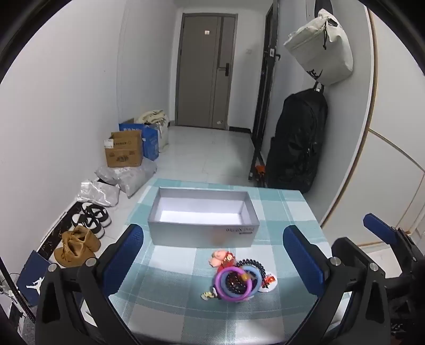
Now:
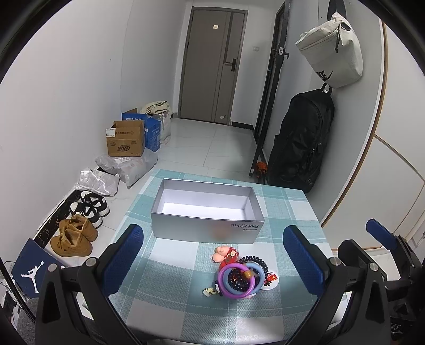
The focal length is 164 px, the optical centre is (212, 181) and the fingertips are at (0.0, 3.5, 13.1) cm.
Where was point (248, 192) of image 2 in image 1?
[243, 196]
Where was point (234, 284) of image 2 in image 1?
[232, 288]
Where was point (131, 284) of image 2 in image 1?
[132, 290]
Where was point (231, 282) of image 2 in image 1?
[229, 286]
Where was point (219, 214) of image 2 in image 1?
[216, 219]
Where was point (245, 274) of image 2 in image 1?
[242, 277]
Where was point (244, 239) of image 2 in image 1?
[241, 243]
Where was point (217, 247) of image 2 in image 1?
[214, 252]
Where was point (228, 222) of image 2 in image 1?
[224, 227]
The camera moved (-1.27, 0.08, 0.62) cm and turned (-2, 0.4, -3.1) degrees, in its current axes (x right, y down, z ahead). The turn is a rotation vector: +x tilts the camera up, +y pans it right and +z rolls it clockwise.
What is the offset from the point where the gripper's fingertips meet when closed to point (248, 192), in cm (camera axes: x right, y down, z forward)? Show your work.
Same point in image 1: (243, 196)
Lens distortion: small
Corrected for the turn = (243, 196) rotated by (2, -0.4, 3.1) degrees = (241, 192)
Disparity in x = 241 - 248 = -7 px, too small to triangulate
Depth by eye ~ 33.3 cm
Right of the camera = (x - centre x) * depth / focal length = (248 - 212) * 33.3 / 164 = 7.3 cm
Down from the camera = (y - centre y) * depth / focal length = (192 - 181) * 33.3 / 164 = 2.2 cm
From the fingertips = (right, down, depth) - fingertips = (7.3, 2.2, 33.3) - (0.0, 3.5, 13.1) = (7.3, -1.3, 20.2) cm
Would closing now pinch that exact spot? no
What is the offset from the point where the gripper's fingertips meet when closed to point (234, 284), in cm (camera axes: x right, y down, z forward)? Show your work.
Same point in image 1: (232, 288)
Lens distortion: too large to triangulate
Depth by eye ~ 20.4 cm
Right of the camera ~ 3.3 cm
Down from the camera ~ 15.2 cm
From the fingertips = (right, down, depth) - fingertips = (3.3, 15.2, 20.4) - (0.0, 3.5, 13.1) = (3.3, 11.7, 7.3) cm
Would closing now pinch that exact spot? no
